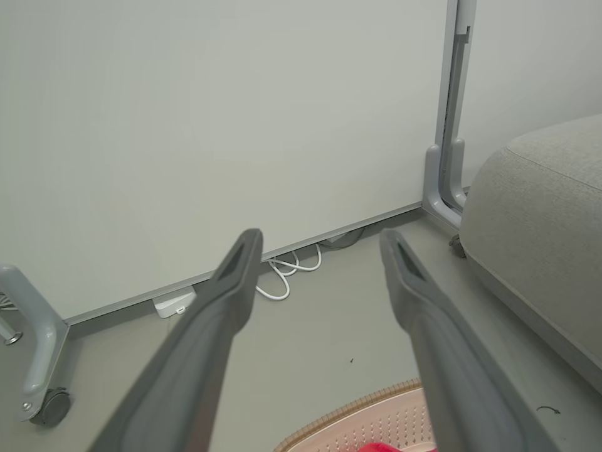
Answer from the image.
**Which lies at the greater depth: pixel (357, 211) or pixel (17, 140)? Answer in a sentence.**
Of pixel (357, 211) and pixel (17, 140), the one with the larger depth is pixel (357, 211).

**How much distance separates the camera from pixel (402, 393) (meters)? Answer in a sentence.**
From the look of it, pixel (402, 393) is 0.380 meters from the camera.

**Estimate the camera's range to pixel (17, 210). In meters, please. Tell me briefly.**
In camera coordinates, pixel (17, 210) has a depth of 0.560 meters.

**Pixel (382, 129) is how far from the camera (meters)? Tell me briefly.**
Along the camera's viewing axis, pixel (382, 129) is 0.686 meters out.

